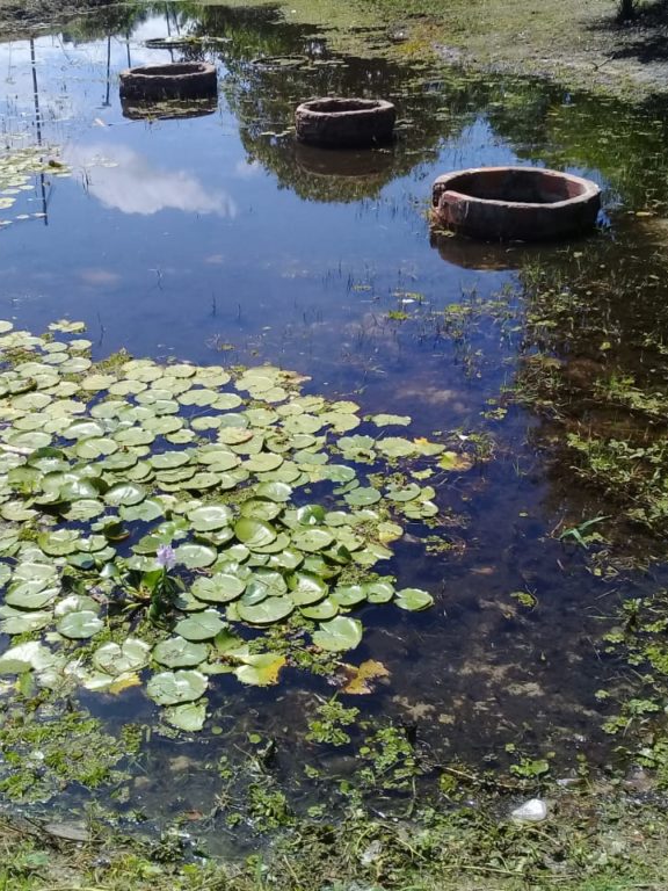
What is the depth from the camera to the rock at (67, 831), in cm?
267.0
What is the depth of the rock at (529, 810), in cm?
269.3
